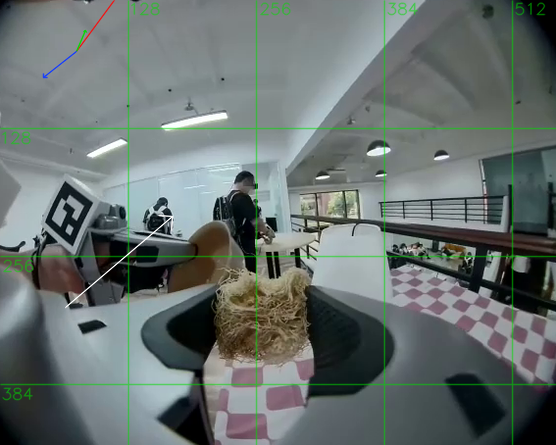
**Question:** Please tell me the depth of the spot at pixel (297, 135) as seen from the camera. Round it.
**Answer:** 8 ft

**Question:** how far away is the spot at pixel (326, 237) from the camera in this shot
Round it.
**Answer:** 1 ft

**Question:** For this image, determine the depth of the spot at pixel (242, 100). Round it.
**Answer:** 8 ft

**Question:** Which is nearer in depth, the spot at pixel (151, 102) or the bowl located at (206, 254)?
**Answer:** The bowl located at (206, 254)

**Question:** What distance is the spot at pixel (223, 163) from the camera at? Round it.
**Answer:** 11 ft

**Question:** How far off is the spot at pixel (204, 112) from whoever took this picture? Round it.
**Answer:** 8 ft

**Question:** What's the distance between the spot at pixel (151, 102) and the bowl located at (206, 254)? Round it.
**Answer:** 13 ft

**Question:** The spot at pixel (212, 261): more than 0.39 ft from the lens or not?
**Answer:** Yep

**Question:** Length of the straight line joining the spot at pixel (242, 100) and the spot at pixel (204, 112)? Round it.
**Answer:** 3 ft

